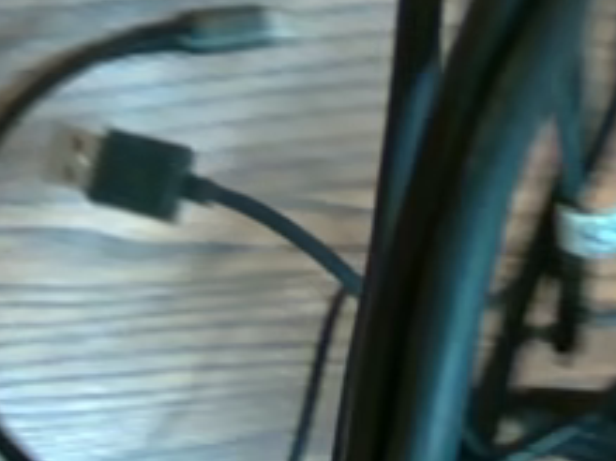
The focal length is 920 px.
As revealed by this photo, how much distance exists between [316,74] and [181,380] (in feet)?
0.313

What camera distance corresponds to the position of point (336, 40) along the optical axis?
0.853 feet

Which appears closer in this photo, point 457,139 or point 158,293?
point 457,139

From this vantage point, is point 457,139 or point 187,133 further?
point 187,133

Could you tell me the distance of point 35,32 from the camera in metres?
0.230

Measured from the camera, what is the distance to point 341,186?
0.270 metres

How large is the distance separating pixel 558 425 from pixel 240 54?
132 mm

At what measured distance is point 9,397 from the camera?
24.7 cm

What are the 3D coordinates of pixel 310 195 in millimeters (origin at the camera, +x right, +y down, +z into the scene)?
(1, -10, 267)

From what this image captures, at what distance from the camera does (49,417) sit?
0.253m

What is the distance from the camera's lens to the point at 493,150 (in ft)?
0.224

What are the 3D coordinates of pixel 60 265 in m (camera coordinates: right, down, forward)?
(-0.064, 0.009, 0.245)

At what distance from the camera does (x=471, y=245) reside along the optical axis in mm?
68

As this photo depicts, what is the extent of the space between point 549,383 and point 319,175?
119 millimetres

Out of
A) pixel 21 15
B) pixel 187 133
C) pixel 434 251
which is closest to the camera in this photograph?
pixel 434 251

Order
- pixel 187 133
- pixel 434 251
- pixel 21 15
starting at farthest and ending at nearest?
pixel 187 133
pixel 21 15
pixel 434 251

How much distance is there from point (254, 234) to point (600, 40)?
0.132 meters

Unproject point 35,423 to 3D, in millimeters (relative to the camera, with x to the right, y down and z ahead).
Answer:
(-73, 52, 251)

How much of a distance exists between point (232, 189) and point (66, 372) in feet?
0.218

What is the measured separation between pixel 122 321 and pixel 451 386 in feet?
0.644

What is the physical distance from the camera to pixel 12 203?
23.7 cm

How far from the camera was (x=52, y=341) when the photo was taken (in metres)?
0.248
